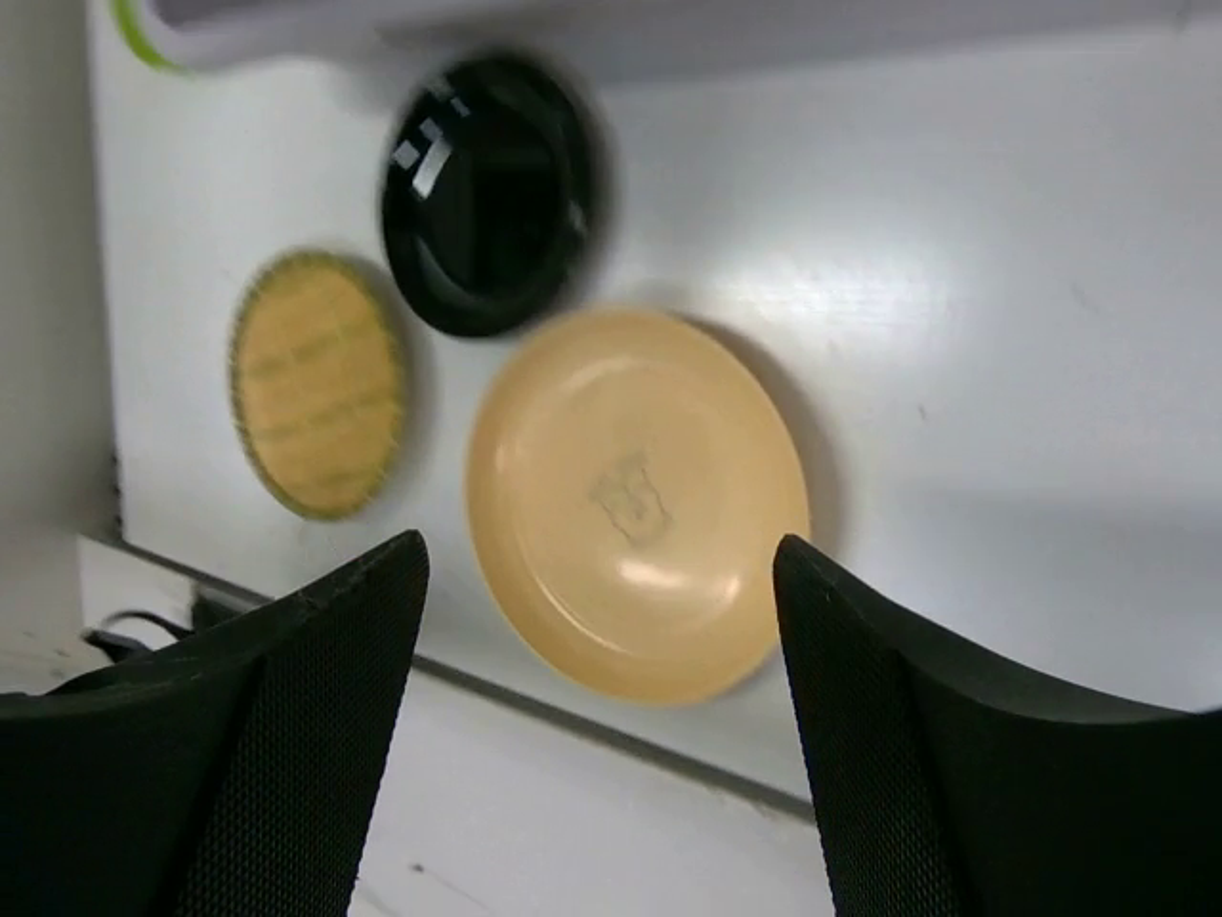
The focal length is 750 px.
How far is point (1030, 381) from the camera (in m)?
0.296
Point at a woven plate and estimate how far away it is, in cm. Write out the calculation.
Position in the image: (316, 354)
Edges: (316, 253), (316, 516)
Apparent size = 516 − 253 = 263 px
True size ≈ 17.5 cm
Distance = focal length × true size / apparent size = 750 × 17.5 / 263 = 49.9 cm
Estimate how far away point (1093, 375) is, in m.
0.285
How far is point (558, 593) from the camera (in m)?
0.422
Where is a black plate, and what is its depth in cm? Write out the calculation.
Position in the image: (489, 191)
Edges: (490, 54), (490, 335)
Apparent size = 335 − 54 = 281 px
True size ≈ 14.6 cm
Distance = focal length × true size / apparent size = 750 × 14.6 / 281 = 39.0 cm
